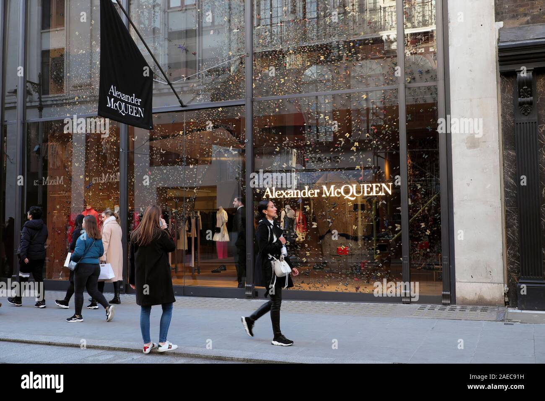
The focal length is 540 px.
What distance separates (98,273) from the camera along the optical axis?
31.2 ft

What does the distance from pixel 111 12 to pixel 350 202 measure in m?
5.95

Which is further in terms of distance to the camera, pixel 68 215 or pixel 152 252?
pixel 68 215

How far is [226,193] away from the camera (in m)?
11.9

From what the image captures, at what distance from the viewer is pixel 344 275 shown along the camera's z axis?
35.9ft

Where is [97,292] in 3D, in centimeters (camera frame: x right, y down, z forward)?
(-304, 161, 940)

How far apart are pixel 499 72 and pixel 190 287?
7665mm

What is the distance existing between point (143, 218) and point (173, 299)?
3.55 ft

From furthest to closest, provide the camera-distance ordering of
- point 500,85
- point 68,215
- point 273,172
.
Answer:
point 68,215 → point 273,172 → point 500,85

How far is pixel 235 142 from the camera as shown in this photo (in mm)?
11875

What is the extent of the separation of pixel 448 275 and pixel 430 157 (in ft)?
7.32

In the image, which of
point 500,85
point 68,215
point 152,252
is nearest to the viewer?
point 152,252

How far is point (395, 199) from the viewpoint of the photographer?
10539 mm

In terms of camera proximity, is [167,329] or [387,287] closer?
[167,329]

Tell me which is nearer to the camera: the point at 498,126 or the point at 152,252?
the point at 152,252

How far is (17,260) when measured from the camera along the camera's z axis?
45.1ft

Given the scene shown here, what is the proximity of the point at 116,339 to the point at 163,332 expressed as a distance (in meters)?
1.17

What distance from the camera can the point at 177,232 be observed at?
40.8ft

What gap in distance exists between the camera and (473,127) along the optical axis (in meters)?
9.95

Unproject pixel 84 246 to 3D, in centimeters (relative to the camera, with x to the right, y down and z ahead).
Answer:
(-321, 78, 924)

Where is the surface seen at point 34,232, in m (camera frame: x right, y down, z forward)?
(-4.80, 0.64, 10.92)

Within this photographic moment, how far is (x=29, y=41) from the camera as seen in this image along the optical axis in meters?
14.2

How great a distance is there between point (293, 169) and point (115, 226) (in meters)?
3.99
